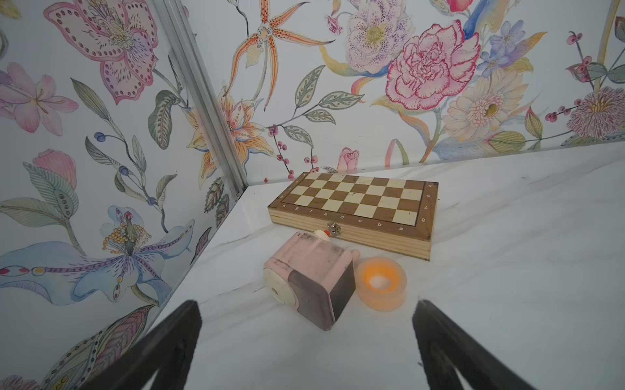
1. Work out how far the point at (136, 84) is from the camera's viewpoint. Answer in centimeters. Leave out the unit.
33.9
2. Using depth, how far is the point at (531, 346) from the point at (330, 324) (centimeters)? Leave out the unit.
16.1
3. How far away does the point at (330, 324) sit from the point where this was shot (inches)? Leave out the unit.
8.3
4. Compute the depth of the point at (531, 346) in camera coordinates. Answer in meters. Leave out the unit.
0.174
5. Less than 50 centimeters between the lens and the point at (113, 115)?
Yep.
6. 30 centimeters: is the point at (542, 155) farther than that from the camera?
Yep.
